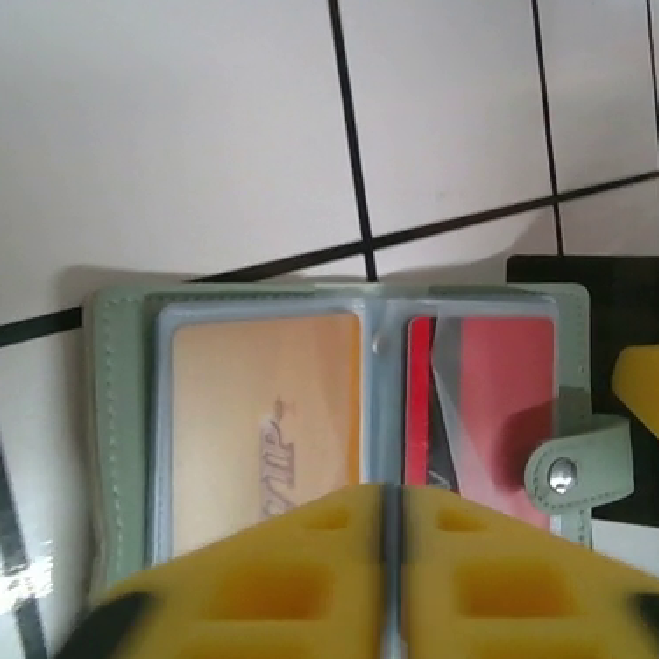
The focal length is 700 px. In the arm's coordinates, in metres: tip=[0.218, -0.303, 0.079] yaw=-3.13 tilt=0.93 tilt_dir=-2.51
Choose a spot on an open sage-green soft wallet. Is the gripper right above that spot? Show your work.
Open sage-green soft wallet: pixel (118, 454)
Where the gripper would land: (152, 442)
Offset right in the picture ≈ -0.005 m
Offset up in the picture ≈ -0.002 m
Picture right, in the arm's axes = (cos(yaw), sin(yaw)) = (cos(-3.13), sin(-3.13)) = (-1.000, -0.012)
Picture up, in the arm's axes = (-sin(yaw), cos(yaw)) = (0.012, -1.000)
Move = offset right × picture right + offset up × picture up = -0.005 × (-1.000, -0.012) + (-0.002) × (0.012, -1.000) = (0.005, 0.002) m
Goal = tip + move = (0.218, -0.303) + (0.005, 0.002) = (0.223, -0.301) m
Length of the move = √(0.005² + 0.002²) = 0.005 m
Lined up (within 0.02 m)? 0.005 < 0.02, so yes
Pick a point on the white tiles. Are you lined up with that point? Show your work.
White tiles: pixel (125, 69)
Where the gripper would land: (152, 442)
Offset right in the picture ≈ -0.004 m
Offset up in the picture ≈ 0.075 m
Picture right, in the arm's axes = (cos(yaw), sin(yaw)) = (cos(-3.13), sin(-3.13)) = (-1.000, -0.012)
Picture up, in the arm's axes = (-sin(yaw), cos(yaw)) = (0.012, -1.000)
Move = offset right × picture right + offset up × picture up = -0.004 × (-1.000, -0.012) + 0.075 × (0.012, -1.000) = (0.005, -0.075) m
Goal = tip + move = (0.218, -0.303) + (0.005, -0.075) = (0.223, -0.378) m
Length of the move = √(0.005² + (-0.075)²) = 0.075 m
Lined up (within 0.02 m)? 0.075 ≥ 0.02, so no
